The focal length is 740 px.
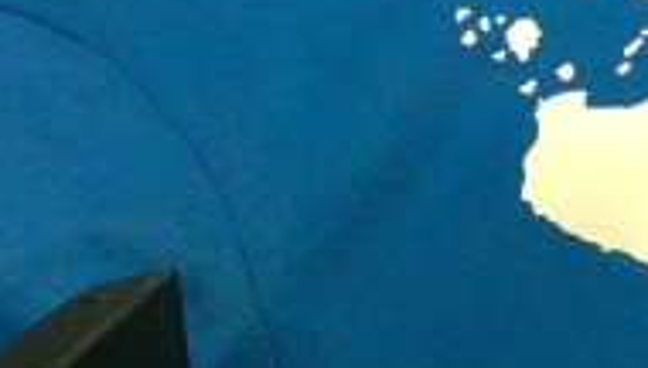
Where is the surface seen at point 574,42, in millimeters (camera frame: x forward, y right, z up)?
(122, 42, 24)

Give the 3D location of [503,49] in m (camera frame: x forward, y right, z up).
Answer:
(0.123, 0.030, 0.023)

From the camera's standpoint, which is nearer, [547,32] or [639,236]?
[639,236]

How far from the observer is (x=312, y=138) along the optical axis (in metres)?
0.119

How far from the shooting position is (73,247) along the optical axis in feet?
0.341

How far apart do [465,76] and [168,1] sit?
55 millimetres

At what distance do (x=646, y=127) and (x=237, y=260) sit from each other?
65 millimetres

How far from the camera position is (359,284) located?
104 mm

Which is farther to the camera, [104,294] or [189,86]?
[189,86]

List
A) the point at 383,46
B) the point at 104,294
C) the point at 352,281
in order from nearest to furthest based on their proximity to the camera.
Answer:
the point at 104,294 < the point at 352,281 < the point at 383,46

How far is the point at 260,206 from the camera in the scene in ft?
0.373

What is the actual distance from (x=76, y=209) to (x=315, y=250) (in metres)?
0.032

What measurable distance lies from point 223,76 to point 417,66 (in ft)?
0.104

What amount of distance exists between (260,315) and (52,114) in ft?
0.166

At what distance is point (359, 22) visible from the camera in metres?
0.131

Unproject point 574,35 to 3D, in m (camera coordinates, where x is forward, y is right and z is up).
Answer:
(0.123, 0.043, 0.025)

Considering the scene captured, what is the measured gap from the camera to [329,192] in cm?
11.3

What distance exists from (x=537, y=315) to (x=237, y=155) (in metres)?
0.052

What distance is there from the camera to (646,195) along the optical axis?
0.341ft

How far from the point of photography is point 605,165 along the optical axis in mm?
108

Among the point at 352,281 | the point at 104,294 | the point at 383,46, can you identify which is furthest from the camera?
the point at 383,46

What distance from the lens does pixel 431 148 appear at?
11.5 centimetres

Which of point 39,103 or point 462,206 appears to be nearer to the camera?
point 462,206
